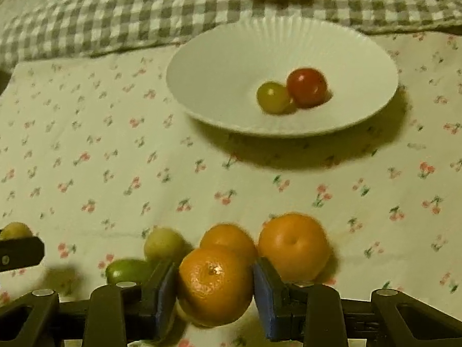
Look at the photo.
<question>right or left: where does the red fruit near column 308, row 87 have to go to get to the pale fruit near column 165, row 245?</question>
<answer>left</answer>
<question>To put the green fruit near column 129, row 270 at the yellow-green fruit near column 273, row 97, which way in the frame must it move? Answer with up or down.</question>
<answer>up</answer>
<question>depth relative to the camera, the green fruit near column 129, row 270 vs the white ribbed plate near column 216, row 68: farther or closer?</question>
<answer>closer</answer>
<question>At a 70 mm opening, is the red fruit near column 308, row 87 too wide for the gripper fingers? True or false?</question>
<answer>false</answer>
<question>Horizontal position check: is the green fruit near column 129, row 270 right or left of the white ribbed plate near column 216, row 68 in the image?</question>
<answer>left</answer>
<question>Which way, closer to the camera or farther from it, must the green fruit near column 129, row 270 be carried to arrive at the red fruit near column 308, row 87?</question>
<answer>farther</answer>
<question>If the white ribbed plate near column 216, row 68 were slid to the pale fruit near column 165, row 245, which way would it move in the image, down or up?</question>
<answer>down</answer>
